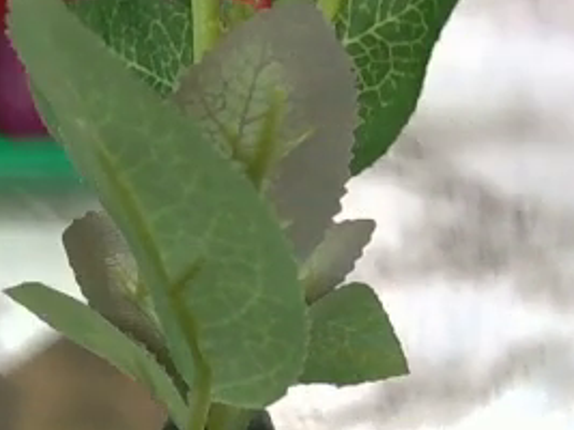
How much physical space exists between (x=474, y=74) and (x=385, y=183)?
63mm

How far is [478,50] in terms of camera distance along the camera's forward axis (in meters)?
0.381

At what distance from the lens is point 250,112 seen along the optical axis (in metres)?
0.090

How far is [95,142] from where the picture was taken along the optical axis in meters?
0.080

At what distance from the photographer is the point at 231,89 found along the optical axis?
90 mm

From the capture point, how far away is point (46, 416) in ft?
1.106

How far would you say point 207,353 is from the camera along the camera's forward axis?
3.76 inches

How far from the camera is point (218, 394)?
100 millimetres

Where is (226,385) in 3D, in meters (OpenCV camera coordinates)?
(-0.007, 0.020, 0.099)

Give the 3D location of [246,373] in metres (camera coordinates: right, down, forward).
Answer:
(-0.005, 0.019, 0.097)

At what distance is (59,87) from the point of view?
7.8cm

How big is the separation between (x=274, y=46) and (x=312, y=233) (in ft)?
0.072

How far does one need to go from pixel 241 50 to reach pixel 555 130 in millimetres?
304

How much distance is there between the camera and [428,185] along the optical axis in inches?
14.27

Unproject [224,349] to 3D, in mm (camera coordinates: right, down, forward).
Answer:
(-7, 15, 95)
